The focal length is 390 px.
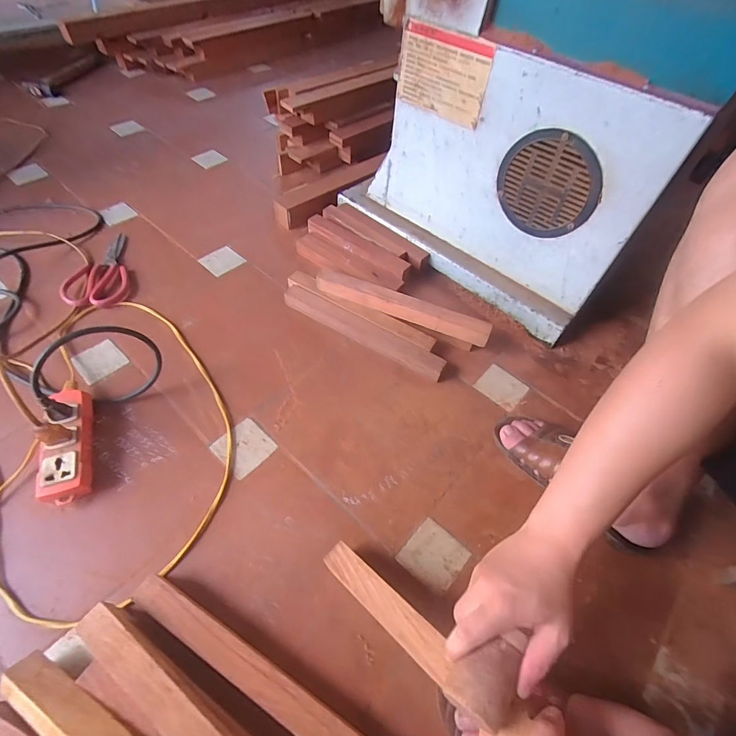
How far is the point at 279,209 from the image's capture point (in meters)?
0.910

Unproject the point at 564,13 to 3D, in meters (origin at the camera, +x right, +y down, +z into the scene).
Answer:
(0.309, -0.557, 0.617)

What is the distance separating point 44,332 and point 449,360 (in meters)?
0.739

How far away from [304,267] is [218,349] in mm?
274

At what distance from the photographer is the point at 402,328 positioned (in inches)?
28.85

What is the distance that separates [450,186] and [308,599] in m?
0.738

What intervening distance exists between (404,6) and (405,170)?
0.829 ft

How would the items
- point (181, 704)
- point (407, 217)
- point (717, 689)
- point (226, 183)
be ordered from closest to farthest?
1. point (181, 704)
2. point (717, 689)
3. point (407, 217)
4. point (226, 183)

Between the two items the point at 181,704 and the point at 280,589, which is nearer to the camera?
the point at 181,704

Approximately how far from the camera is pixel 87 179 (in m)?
1.006

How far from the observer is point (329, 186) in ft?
3.458

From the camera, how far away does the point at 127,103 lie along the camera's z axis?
132.8 cm

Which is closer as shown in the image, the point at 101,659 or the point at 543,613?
the point at 543,613

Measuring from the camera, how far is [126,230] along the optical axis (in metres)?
0.898

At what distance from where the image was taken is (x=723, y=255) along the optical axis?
0.360m

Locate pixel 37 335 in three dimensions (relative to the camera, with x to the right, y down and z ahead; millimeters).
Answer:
(-592, -59, 704)

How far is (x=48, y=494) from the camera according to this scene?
0.516 meters

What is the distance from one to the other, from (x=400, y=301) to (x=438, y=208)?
0.803 feet

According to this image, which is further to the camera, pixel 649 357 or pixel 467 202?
pixel 467 202

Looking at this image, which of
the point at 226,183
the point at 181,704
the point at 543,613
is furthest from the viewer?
the point at 226,183

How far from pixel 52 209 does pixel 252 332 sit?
0.624 m

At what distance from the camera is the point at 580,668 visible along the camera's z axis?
46.8 centimetres

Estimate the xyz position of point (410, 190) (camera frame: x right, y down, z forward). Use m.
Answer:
(0.091, -0.378, 0.838)
